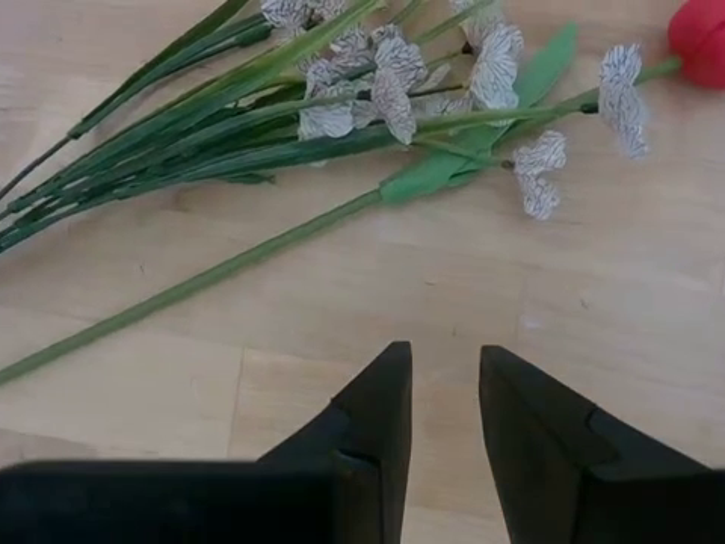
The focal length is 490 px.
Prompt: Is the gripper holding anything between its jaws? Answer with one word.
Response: No

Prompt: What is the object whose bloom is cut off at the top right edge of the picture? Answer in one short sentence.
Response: It is an artificial red tulip with a green stem.

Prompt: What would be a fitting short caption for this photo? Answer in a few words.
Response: Artificial flowers on a wooden surface

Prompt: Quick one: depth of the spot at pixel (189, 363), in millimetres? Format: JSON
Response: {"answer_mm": 188}

